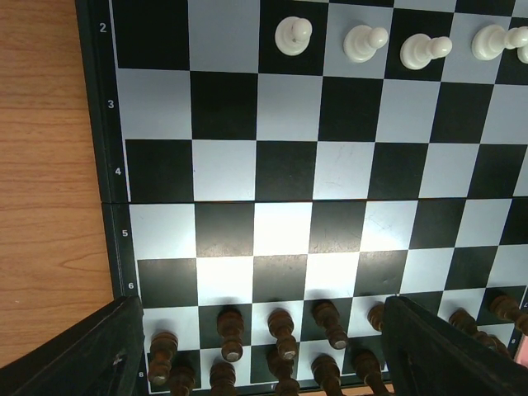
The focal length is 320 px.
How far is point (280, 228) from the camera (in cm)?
17.8
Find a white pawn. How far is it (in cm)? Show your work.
Position in the image: (364, 40)
Endpoints: (352, 28), (375, 51)
Size in pixels = sqrt((375 - 352)**2 + (51 - 28)**2) = 33 px
Physical size ~ 1.6 cm
Depth = focal length * physical size / size in pixels = 320 * 1.6 / 33 = 15.5 cm
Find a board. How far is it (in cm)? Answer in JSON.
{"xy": [270, 181], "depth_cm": 16.9}
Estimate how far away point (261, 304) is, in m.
0.193
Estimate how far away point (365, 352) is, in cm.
21.6
